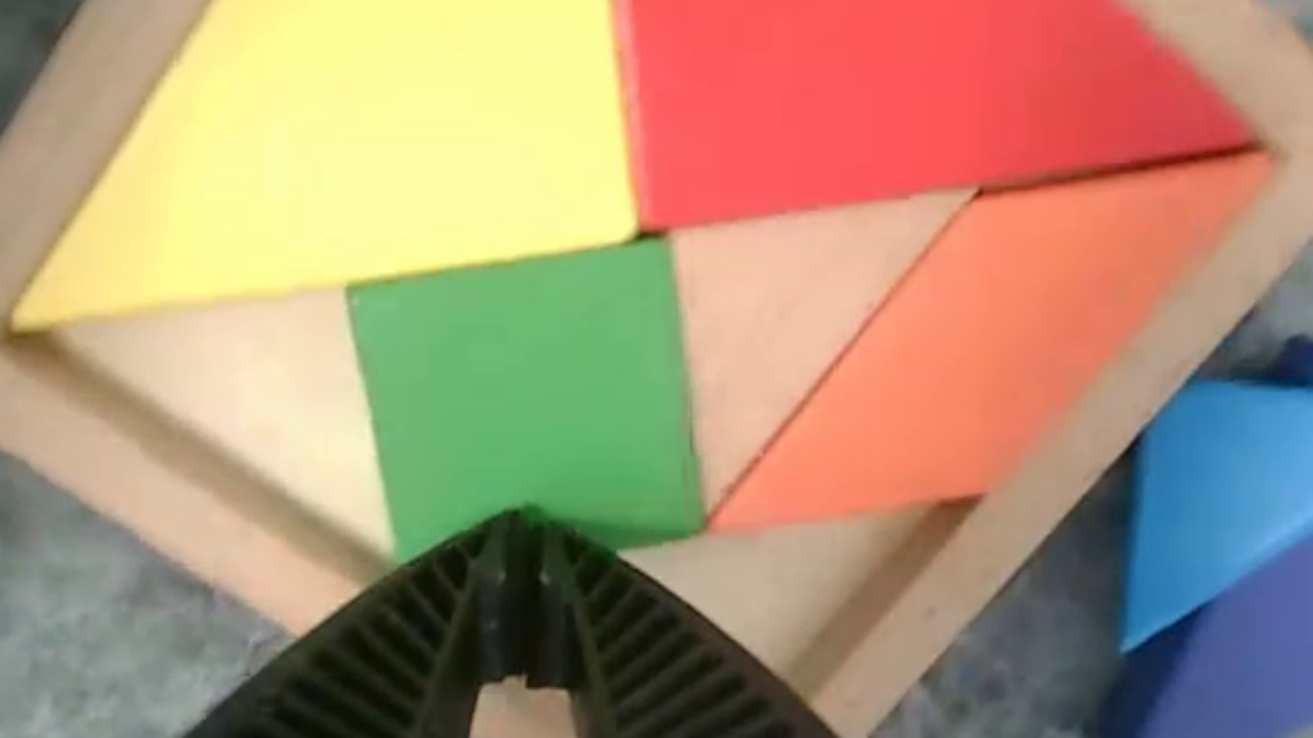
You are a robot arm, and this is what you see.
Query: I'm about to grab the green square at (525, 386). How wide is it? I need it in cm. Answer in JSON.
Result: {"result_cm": 3.6}
